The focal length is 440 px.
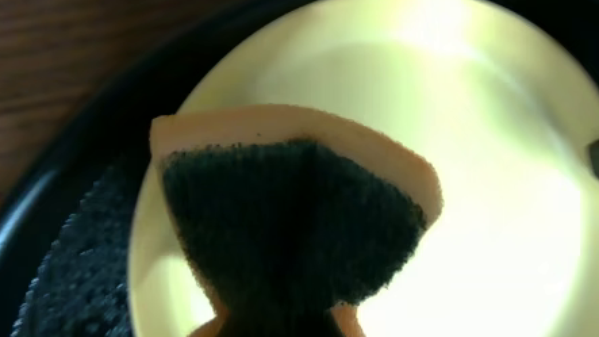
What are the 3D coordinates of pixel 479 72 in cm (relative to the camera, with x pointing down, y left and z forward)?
(-3.6, -6.7, 16.7)

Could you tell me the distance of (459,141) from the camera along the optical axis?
0.171 metres

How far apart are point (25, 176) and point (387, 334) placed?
14.2 cm

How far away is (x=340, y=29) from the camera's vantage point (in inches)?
5.96

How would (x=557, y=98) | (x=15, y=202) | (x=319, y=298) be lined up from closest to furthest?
1. (x=319, y=298)
2. (x=15, y=202)
3. (x=557, y=98)

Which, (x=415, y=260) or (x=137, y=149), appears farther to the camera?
(x=415, y=260)

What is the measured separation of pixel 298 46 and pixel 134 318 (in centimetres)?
10.5

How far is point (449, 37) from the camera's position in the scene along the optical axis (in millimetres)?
160

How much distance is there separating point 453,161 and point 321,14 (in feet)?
0.250

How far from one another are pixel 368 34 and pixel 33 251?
13.5 centimetres

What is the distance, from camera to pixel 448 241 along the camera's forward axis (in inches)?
6.90

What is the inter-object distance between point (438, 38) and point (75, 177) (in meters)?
0.135

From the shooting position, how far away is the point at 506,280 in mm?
181

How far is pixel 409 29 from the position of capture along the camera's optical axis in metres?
0.157

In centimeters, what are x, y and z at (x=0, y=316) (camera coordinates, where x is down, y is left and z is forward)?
(4.8, 9.8, 14.0)

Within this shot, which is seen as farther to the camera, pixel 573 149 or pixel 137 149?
pixel 573 149

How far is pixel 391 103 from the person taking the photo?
0.536 feet

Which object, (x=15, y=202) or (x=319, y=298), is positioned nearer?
(x=319, y=298)

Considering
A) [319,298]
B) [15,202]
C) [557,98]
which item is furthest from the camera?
[557,98]

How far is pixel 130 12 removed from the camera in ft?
0.490

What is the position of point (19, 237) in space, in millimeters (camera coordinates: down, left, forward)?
(22, 90, 137)

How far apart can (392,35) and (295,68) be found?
38 millimetres

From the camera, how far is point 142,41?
15.1 cm
